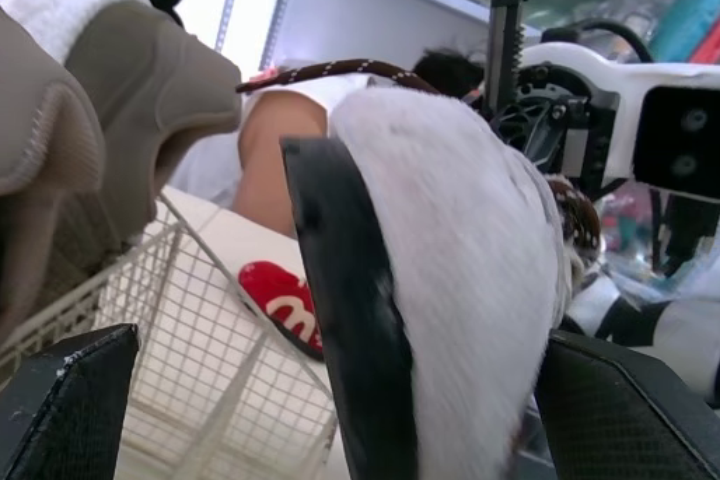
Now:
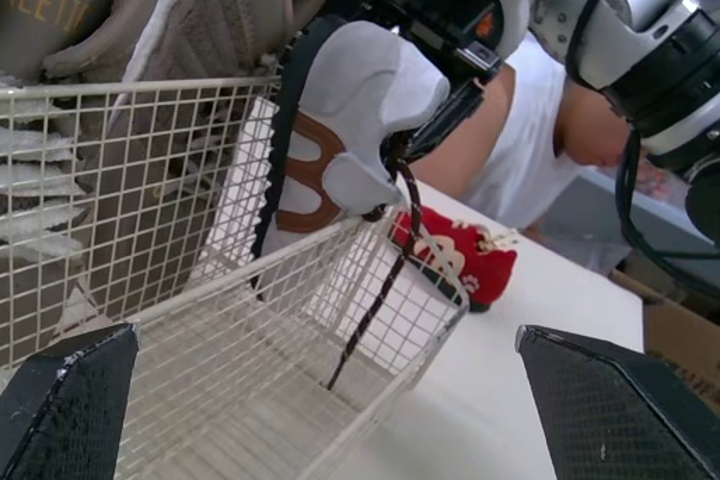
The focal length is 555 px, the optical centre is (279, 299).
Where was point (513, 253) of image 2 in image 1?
hidden
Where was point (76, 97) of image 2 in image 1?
out of view
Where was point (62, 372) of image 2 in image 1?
on the gripper
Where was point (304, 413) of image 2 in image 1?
out of view
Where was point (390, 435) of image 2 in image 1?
out of view
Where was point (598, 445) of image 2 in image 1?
on the gripper
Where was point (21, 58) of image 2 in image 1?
out of view
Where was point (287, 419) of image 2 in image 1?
out of view
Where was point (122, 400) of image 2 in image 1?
on the gripper
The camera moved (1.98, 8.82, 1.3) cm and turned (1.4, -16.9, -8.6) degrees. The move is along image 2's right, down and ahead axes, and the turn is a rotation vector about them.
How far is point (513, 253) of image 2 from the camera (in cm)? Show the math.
Same point in image 1: hidden, so can't triangulate
Estimated depth ≈ 52.9 cm
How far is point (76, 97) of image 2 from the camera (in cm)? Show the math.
Same point in image 1: out of view, so can't triangulate
Estimated depth ≈ 19.0 cm
